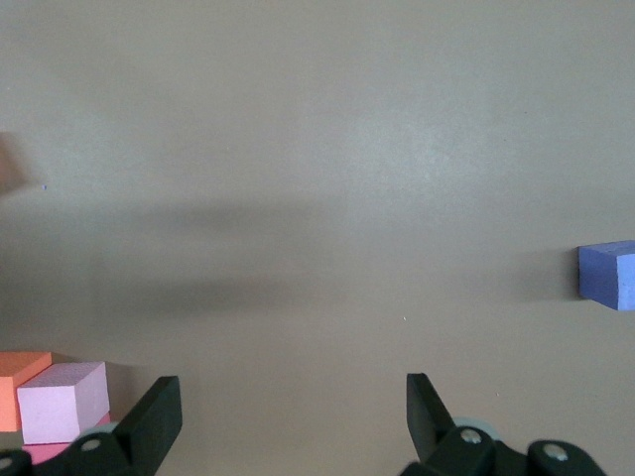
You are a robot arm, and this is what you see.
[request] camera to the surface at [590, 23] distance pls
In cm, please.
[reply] 40.7 cm
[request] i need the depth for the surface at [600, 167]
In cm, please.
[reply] 42.8 cm
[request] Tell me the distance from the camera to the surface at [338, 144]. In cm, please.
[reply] 42.1 cm
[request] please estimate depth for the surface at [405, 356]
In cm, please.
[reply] 45.6 cm
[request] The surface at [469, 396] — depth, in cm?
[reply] 46.5 cm
